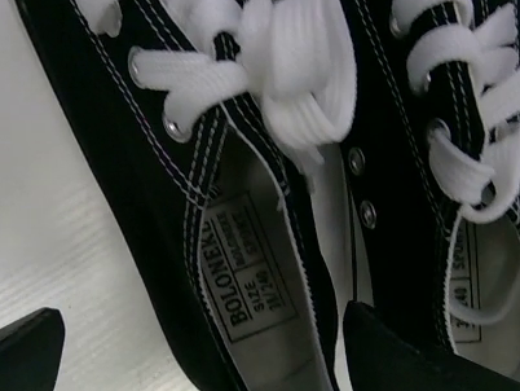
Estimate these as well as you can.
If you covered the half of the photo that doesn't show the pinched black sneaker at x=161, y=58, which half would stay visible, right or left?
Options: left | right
left

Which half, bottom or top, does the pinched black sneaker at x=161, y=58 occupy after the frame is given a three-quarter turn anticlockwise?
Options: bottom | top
top

